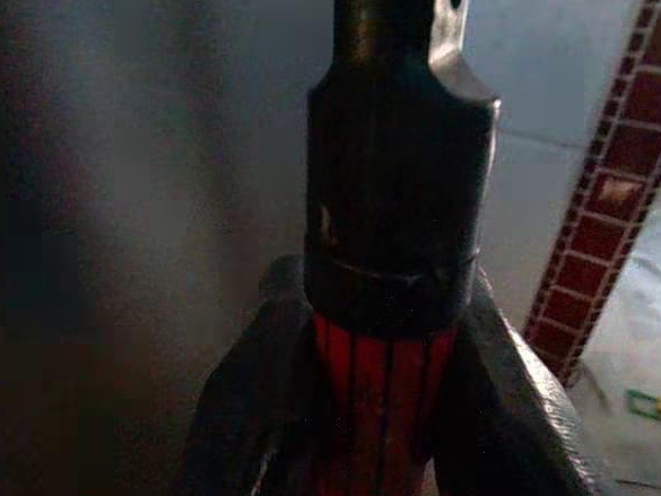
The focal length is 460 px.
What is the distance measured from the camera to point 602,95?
0.457m

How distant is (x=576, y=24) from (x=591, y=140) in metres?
0.116

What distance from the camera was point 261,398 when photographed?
57mm

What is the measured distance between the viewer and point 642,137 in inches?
17.78

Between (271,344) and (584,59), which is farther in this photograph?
(584,59)

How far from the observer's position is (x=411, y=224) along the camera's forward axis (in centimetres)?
5.4

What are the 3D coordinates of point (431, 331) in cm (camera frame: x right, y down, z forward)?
(1.3, 1.1, 6.0)

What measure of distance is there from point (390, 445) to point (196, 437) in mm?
29

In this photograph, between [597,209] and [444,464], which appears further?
[597,209]

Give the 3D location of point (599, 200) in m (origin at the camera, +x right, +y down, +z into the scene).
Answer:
(0.295, -0.052, 0.498)

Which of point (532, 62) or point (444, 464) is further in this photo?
point (532, 62)

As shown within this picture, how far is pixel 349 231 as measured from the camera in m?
0.056

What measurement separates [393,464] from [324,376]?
0.019m

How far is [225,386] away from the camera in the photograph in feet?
0.197

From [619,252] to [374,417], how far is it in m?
0.546

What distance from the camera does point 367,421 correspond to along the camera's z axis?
2.62 inches

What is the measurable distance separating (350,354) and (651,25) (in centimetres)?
50.5

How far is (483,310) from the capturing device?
6.8cm

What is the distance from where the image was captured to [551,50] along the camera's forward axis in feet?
1.529

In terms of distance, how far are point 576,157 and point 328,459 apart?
1.692 feet

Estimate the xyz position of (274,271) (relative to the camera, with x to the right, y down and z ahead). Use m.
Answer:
(-0.011, 0.004, 0.086)
